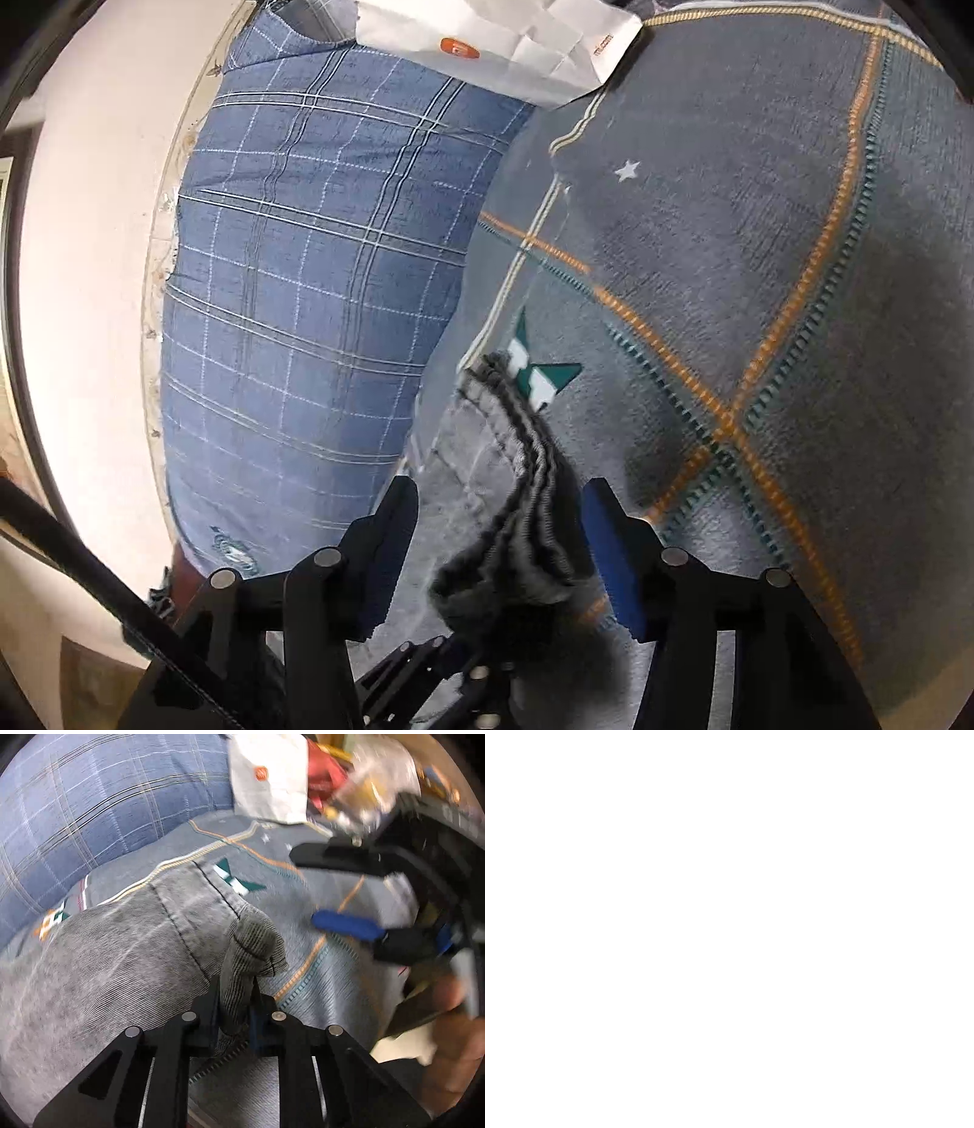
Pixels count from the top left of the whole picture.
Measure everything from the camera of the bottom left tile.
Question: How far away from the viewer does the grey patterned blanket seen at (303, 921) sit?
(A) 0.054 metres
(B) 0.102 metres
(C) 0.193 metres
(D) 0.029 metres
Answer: C

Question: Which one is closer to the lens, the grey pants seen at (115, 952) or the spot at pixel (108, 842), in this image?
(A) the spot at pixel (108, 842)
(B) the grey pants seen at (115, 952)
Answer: B

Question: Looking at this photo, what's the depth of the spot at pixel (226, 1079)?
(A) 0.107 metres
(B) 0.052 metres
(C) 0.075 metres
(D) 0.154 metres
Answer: A

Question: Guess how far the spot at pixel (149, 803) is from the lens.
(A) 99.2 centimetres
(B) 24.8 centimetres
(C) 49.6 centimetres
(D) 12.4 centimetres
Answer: B

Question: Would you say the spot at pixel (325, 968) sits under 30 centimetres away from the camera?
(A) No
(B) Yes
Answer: B

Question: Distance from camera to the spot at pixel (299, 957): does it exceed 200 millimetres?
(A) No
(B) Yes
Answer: A

